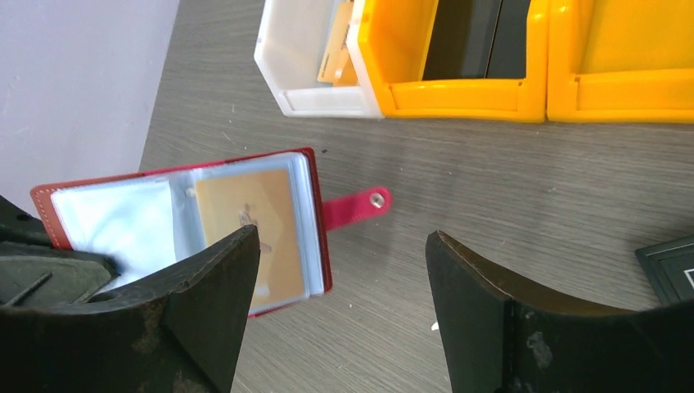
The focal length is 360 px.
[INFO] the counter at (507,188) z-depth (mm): 253
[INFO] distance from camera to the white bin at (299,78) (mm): 357
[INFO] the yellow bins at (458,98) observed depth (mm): 242
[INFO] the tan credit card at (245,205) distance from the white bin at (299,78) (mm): 195
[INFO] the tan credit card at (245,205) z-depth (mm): 208
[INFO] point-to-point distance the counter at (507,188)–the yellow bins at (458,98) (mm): 74
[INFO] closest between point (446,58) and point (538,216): point (538,216)
